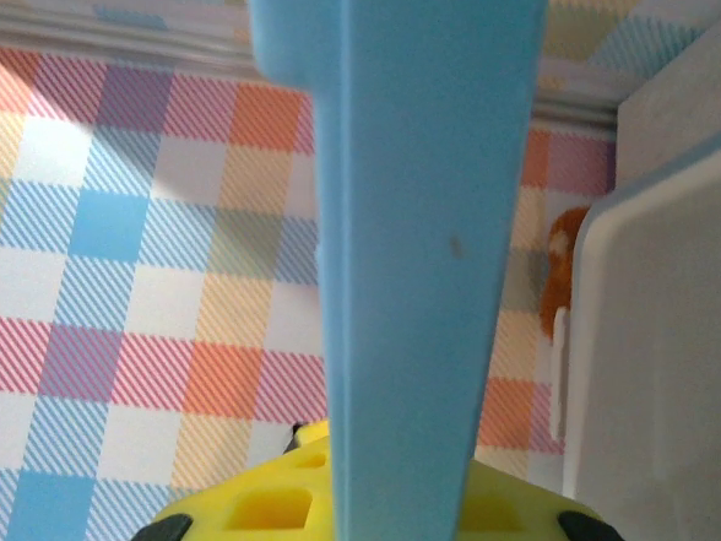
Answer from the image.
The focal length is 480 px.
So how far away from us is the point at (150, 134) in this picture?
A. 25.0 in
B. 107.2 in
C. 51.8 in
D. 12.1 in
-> A.
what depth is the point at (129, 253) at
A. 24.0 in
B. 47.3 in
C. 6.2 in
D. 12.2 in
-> A.
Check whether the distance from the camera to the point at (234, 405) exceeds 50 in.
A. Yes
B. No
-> B.
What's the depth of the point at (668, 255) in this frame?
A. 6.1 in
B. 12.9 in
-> B.
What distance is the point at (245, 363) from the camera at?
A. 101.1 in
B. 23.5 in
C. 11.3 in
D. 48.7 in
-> B.
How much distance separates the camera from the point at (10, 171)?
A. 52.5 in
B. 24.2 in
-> B.
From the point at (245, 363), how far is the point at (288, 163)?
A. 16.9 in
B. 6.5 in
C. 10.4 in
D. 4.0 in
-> C.
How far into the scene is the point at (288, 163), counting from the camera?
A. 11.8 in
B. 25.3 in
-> B.
